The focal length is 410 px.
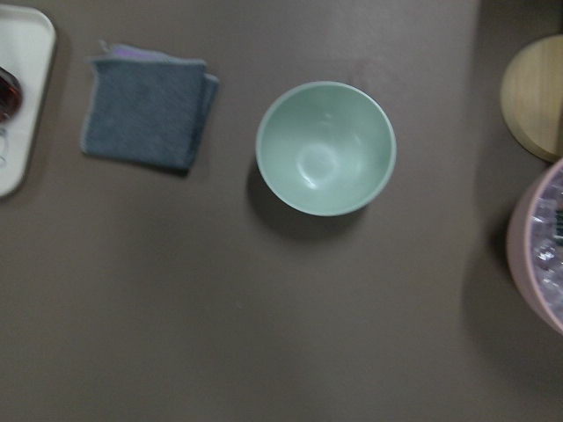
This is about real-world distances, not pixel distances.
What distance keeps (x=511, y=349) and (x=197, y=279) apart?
32.3 centimetres

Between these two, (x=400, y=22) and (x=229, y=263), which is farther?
(x=400, y=22)

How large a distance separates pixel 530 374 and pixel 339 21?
41.3 centimetres

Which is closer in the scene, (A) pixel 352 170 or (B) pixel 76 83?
(A) pixel 352 170

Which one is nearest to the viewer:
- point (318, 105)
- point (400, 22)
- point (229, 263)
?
point (318, 105)

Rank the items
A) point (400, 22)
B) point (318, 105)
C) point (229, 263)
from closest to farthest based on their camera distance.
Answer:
point (318, 105) → point (229, 263) → point (400, 22)

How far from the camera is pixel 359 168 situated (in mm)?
389

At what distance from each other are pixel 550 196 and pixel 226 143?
1.008 ft

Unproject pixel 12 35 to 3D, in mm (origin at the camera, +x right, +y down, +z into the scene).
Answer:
(-284, -183, 425)

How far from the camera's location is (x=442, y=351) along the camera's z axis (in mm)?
406

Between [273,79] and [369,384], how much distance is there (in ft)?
1.067

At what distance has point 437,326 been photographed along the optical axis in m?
0.408

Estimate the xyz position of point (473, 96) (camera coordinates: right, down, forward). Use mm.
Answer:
(202, -120, 430)

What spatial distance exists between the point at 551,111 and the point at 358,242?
0.236 meters

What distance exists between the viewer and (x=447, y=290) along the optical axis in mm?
411

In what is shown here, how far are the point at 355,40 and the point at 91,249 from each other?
1.147 ft

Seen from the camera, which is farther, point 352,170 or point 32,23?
point 32,23

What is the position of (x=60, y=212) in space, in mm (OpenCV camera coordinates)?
(-225, 3, 412)

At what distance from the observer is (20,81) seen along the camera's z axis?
42.1cm

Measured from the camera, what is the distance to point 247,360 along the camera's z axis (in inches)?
15.81

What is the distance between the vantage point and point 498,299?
410 millimetres

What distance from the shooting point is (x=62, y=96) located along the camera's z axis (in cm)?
42.3

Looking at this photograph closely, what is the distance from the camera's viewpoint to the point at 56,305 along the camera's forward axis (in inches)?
15.87
